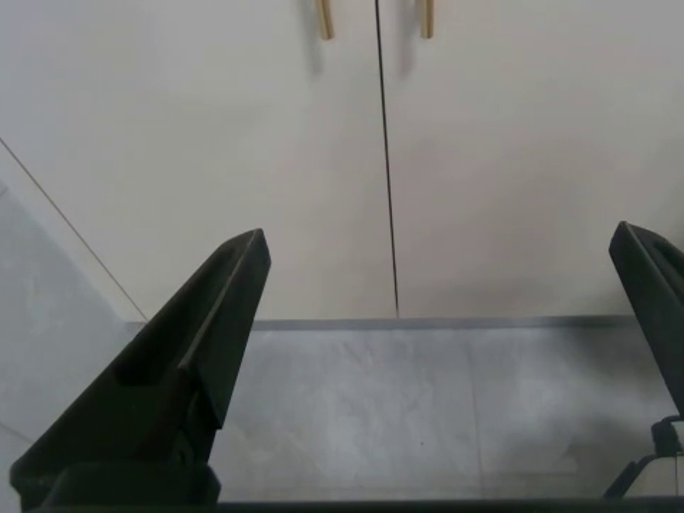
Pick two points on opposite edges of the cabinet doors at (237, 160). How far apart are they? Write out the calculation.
True span ≈ 37.6 cm
Edge pixels: (17, 160), (385, 160)
Span in the image = 385 − 17 = 368 px
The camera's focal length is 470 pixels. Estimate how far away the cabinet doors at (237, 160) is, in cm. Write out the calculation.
Distance = focal length × true span / span in the image = 470 × 37.6 / 368 = 48.0 cm
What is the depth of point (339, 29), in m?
0.375
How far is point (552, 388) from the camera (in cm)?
73.7
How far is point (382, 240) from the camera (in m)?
0.564
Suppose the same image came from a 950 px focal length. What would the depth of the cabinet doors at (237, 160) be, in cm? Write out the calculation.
Distance = focal length × true span / span in the image = 950 × 37.6 / 368 = 97.1 cm
